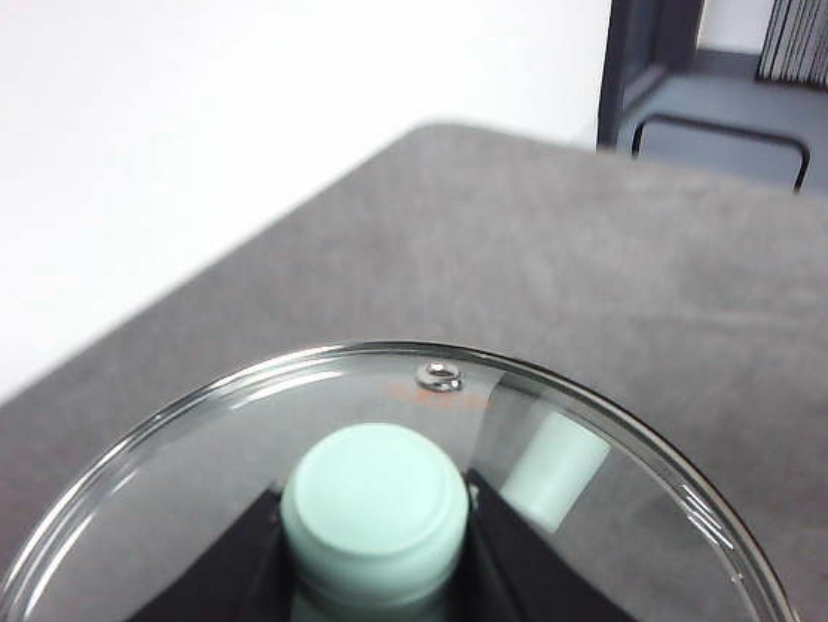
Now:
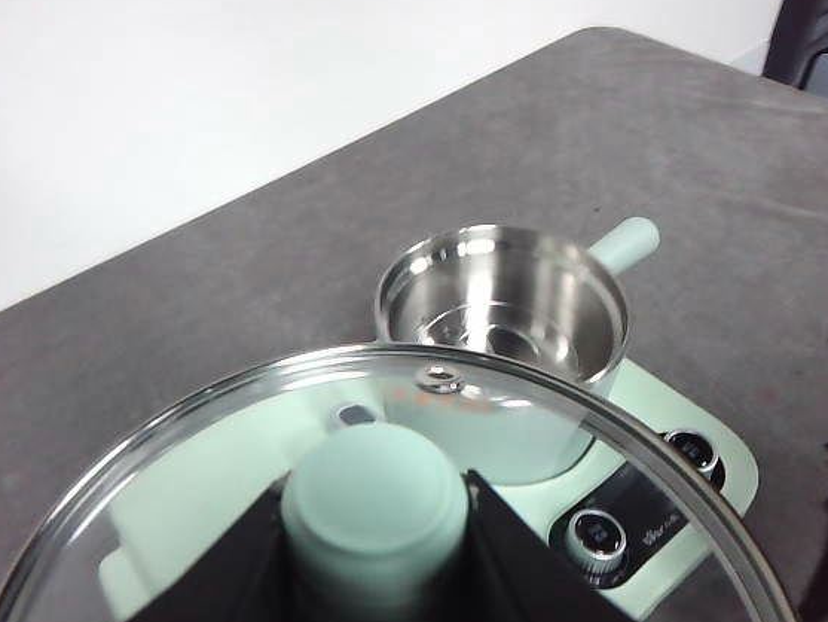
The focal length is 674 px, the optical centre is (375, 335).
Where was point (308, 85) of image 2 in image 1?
[58, 246]
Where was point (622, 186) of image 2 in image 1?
[507, 317]
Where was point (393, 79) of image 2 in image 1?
[188, 218]
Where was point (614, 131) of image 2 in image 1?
[479, 244]
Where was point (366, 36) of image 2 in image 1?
[135, 170]
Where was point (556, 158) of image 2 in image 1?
[417, 290]
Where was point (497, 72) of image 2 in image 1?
[325, 188]
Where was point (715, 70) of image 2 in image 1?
[572, 156]
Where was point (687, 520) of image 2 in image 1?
moved
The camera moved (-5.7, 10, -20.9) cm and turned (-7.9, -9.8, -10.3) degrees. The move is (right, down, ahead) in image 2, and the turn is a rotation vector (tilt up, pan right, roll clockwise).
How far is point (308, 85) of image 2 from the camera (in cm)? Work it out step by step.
Match in image 1: (58, 246)
Lens distortion: small
Without the rotation = (58, 246) rotated by (7.9, 9.8, 10.3) degrees = (209, 113)
Disparity in x = 209 − 308 = -99 px
Pixels from centre = 209 − 375 = -166 px
Depth = (focal length × move right − pixels from centre × move ahead) / disparity = (674 × (-5.7) − (-166) × (-20.9)) / (-99) = (-3841.8 − 3469.4) / (-99) = -7311.2 / (-99) = 73.9 cm
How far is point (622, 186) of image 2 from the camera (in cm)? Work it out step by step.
Match in image 1: (507, 317)
Lens distortion: small
Without the rotation = (507, 317) rotated by (7.9, 9.8, 10.3) degrees = (644, 256)
Disparity in y = 256 − 186 = 70 px
Pixels from centre = 256 − 335 = -79 px
Depth = (focal length × move down − pixels from centre × move ahead) / disparity = (674 × 10 − (-79) × (-20.9)) / 70 = (6740 − 1651.1) / 70 = 5088.9 / 70 = 72.7 cm
